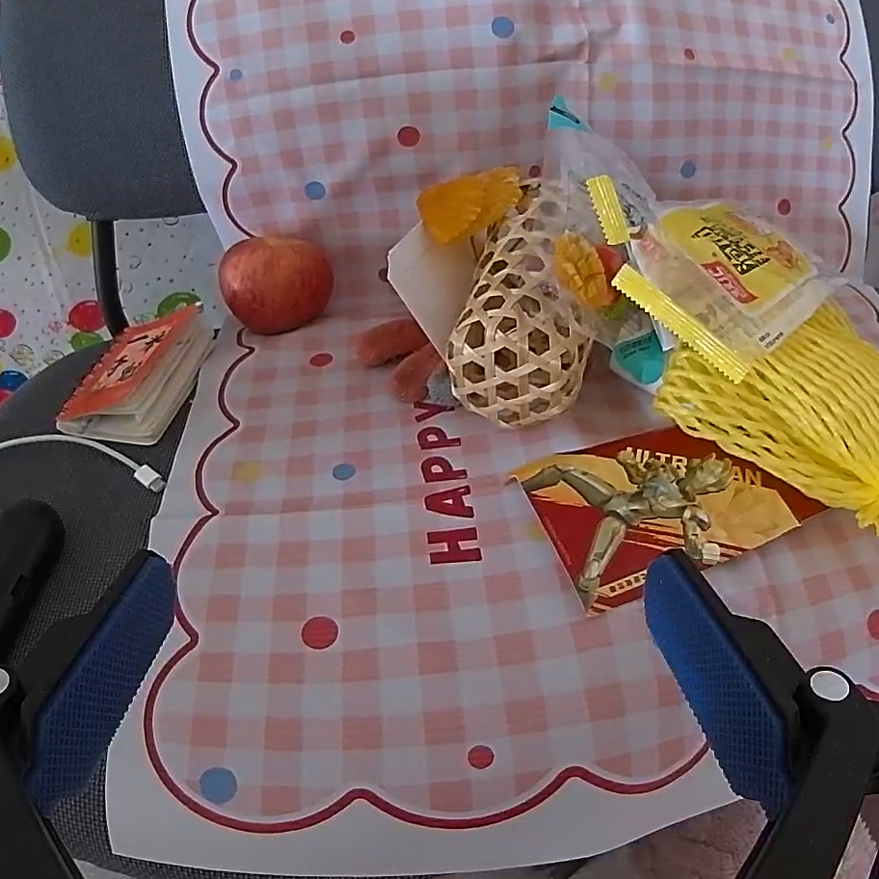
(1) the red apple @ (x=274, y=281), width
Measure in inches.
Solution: I'd say 3.1 in.
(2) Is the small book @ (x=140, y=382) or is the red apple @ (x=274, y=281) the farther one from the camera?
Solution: the red apple
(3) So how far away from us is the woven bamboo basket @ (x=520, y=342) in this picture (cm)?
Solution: I'd estimate 25.9 cm.
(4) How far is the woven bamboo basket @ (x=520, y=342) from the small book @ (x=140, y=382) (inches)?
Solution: Around 8.7 in.
